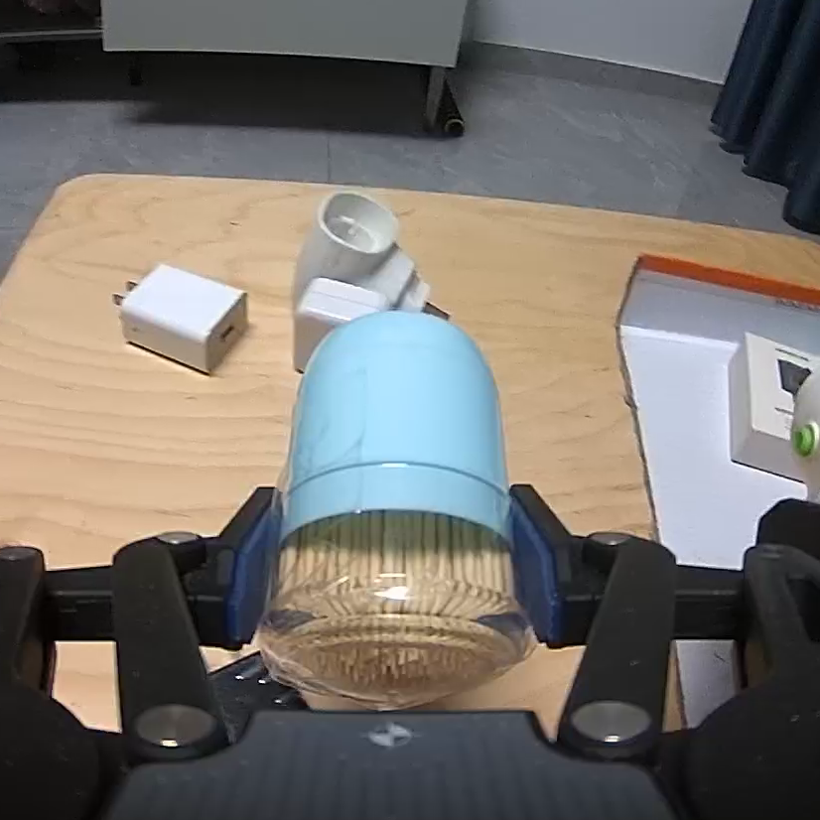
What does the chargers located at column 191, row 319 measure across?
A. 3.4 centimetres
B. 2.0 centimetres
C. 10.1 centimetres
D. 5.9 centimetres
D

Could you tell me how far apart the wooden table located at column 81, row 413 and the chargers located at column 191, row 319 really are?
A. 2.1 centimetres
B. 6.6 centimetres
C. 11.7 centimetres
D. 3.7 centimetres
B

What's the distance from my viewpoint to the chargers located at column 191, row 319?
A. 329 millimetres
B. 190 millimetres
A

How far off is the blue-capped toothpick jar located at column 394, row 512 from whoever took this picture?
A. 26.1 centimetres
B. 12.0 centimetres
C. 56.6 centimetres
B

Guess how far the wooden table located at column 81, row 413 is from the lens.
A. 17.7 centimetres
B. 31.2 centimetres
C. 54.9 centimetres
B

